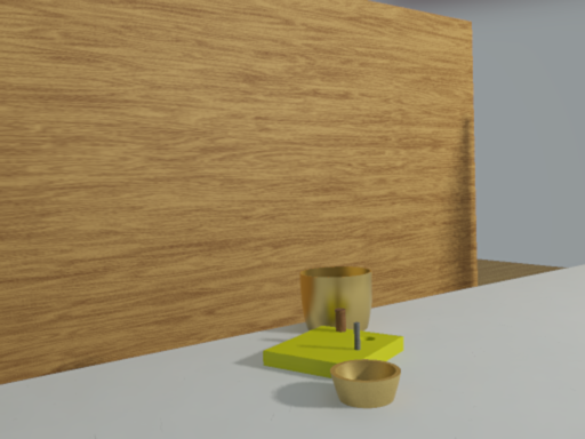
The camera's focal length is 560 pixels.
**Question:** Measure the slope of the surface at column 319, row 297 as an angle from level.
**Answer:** ~88 deg

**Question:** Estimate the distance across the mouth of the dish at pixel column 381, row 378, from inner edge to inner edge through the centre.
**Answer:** ~51 mm

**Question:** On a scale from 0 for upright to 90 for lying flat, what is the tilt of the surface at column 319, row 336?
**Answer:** ~90 deg

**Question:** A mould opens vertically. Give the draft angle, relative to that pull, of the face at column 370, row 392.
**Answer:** ~15 deg

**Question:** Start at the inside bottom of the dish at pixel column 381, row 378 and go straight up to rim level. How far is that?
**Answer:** ~18 mm

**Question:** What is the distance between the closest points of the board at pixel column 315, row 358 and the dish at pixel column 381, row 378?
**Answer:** ~10 mm

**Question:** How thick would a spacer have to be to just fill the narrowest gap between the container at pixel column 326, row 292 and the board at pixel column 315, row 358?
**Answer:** ~14 mm

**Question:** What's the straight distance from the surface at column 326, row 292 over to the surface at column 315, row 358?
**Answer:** ~142 mm

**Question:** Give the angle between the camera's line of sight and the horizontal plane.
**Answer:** ~3 deg

